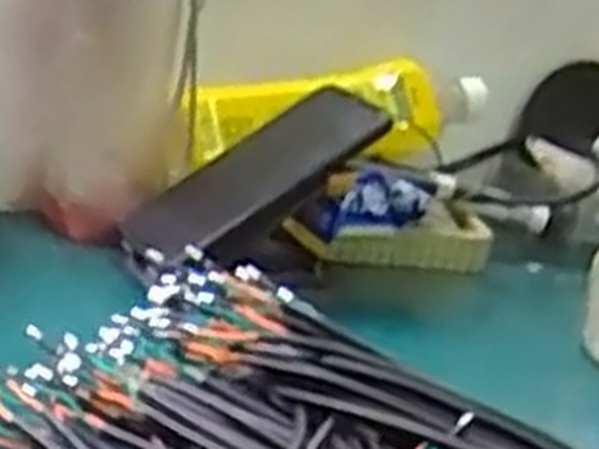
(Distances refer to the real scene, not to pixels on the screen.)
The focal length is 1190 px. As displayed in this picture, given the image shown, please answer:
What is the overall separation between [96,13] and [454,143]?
0.281 m

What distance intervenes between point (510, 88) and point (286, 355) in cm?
37.9

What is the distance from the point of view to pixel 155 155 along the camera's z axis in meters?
0.773

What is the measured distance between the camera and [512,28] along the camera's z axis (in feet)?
2.667

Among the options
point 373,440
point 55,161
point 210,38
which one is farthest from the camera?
point 210,38

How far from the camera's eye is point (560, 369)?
0.734m

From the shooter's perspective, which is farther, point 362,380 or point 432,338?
point 432,338

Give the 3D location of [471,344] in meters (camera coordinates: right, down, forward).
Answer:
(0.108, 0.076, 0.766)

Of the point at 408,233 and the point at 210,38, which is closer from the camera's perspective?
the point at 408,233

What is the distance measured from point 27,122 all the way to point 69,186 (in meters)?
0.050

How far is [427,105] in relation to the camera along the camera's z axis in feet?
2.608

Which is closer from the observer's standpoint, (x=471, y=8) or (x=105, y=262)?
(x=105, y=262)

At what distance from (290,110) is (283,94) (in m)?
0.012

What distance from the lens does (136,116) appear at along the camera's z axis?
75.6cm

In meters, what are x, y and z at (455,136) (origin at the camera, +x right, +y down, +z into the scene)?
(0.108, -0.061, 0.849)

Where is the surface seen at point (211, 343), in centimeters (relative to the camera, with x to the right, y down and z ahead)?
(-3.9, 5.3, 53.3)

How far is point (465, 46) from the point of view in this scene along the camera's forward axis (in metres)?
0.797

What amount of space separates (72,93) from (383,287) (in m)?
0.237

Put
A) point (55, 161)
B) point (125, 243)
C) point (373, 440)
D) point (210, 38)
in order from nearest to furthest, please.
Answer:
point (373, 440)
point (125, 243)
point (55, 161)
point (210, 38)

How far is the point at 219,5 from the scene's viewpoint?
2.913 feet

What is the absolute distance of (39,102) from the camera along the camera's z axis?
2.472 feet

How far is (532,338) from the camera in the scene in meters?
0.771

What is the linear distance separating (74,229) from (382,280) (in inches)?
7.98
